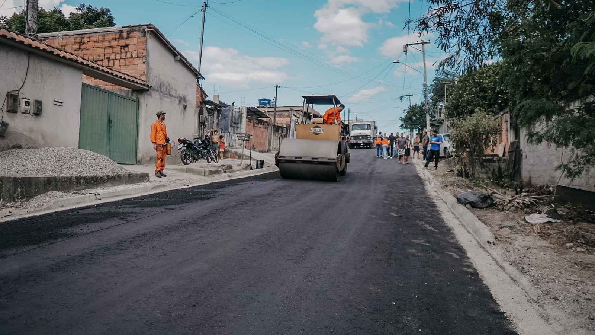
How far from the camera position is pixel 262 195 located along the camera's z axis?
341 inches

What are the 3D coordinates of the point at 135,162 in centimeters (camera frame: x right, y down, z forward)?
(-569, -16, 1404)

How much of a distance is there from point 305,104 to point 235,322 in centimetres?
1204

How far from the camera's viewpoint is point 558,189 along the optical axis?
795 cm

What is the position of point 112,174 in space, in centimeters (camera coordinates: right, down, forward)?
(-402, 15, 868)

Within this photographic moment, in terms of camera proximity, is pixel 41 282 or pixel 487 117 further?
pixel 487 117

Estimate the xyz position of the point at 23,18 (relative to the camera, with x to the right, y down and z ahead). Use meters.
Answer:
(-19.46, -10.56, 28.39)

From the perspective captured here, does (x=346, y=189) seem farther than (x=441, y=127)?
No

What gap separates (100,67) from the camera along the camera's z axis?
11.7 metres

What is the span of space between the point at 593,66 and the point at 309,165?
783 cm

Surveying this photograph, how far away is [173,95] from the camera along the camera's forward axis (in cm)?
1627

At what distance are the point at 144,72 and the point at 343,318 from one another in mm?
13805

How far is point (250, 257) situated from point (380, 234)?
218cm

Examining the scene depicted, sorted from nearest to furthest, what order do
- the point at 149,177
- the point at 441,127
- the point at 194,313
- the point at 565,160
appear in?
the point at 194,313 < the point at 565,160 < the point at 149,177 < the point at 441,127

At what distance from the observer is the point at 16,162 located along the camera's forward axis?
7699 mm

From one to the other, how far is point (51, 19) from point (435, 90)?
38.6m

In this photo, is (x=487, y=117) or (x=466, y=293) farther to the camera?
(x=487, y=117)

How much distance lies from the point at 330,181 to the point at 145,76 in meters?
7.96

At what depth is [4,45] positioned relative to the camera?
883 centimetres

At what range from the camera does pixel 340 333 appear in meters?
2.76

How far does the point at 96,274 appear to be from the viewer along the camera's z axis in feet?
11.8

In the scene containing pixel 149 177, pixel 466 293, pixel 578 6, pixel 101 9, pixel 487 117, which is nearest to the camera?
pixel 466 293

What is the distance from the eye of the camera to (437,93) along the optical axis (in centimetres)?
4738
